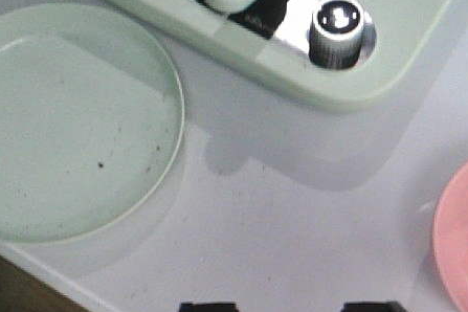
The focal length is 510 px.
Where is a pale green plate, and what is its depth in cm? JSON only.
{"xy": [66, 102], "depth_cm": 37.9}
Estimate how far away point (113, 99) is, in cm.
37.9
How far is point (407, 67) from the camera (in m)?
0.33
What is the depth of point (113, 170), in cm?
36.3
